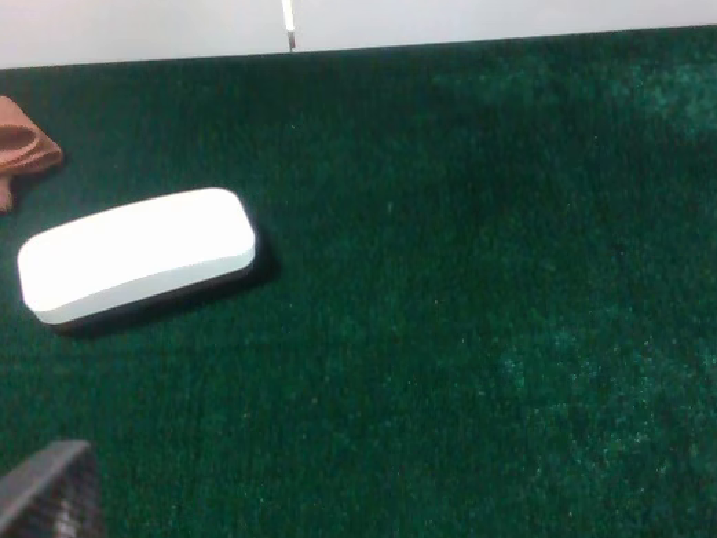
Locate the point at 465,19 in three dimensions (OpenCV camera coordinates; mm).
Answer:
(88, -204, 687)

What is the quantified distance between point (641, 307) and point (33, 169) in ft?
1.326

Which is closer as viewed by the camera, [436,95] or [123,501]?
[123,501]

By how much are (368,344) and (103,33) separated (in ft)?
1.231

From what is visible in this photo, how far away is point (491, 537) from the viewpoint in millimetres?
392

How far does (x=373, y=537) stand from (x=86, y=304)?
20.7 centimetres

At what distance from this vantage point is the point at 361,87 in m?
0.635

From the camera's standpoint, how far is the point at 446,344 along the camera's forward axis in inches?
18.44

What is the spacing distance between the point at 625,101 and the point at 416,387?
298mm

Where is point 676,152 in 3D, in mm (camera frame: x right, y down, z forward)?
(219, -80, 573)

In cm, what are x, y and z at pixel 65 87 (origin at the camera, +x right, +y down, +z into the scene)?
(-21.9, -13.6, 64.5)

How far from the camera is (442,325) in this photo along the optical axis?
478 millimetres

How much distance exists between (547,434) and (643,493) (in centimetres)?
5.4

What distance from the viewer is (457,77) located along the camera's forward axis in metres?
0.639

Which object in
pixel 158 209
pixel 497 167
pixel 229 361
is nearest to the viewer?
pixel 229 361

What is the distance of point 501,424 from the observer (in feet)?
1.420

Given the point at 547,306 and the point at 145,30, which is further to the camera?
the point at 145,30

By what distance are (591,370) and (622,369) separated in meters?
0.017

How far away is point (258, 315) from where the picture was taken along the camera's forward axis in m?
0.489

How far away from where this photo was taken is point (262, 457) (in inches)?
16.78

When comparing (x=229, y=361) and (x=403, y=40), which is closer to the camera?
(x=229, y=361)

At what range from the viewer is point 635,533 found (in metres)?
0.391

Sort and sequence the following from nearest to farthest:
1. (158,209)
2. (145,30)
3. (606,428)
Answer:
(606,428) < (158,209) < (145,30)
